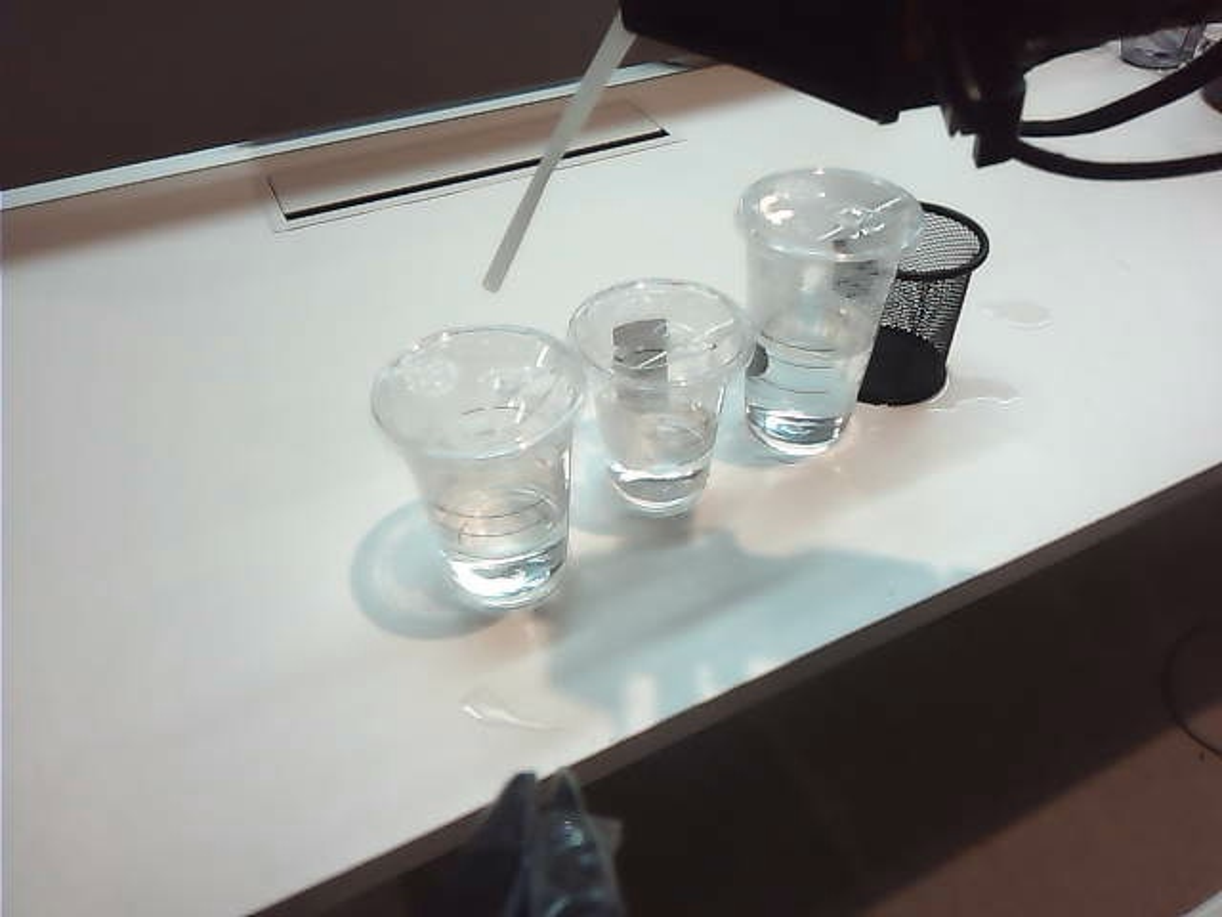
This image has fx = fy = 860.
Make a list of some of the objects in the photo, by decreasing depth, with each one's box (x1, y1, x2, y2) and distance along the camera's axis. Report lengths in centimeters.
1. black mesh pen holder: [859, 203, 989, 405]; 51.4 cm
2. clear plastic cup: [569, 279, 754, 516]; 43.5 cm
3. clear plastic cup: [737, 168, 922, 457]; 43.0 cm
4. clear plastic cup: [372, 327, 584, 609]; 37.7 cm

